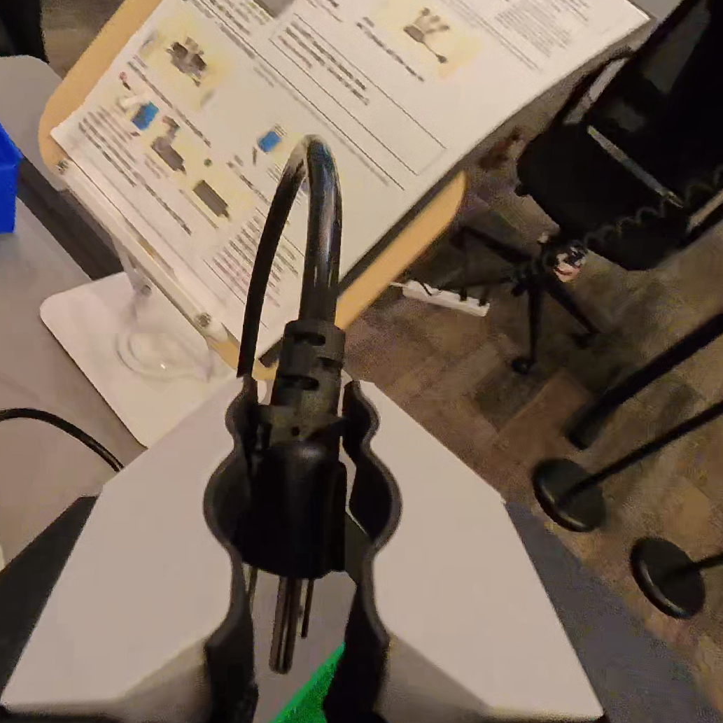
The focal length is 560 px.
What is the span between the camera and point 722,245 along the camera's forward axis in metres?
3.410

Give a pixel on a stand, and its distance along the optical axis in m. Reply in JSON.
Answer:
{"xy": [133, 26], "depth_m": 0.508}

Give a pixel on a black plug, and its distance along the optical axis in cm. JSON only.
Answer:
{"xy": [291, 502], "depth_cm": 11.9}

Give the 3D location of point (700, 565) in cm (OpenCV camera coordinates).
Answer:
(93.5, 59.2, 164.4)

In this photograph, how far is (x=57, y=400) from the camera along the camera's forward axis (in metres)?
0.529

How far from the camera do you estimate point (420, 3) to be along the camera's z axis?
0.492m

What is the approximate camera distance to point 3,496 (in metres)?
0.451

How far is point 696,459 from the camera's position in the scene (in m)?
2.164

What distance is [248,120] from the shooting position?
47.7 centimetres

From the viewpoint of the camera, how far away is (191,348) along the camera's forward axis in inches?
24.65

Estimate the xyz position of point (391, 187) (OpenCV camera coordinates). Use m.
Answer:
(0.016, -0.123, 0.449)

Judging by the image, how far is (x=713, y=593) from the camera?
1787 millimetres
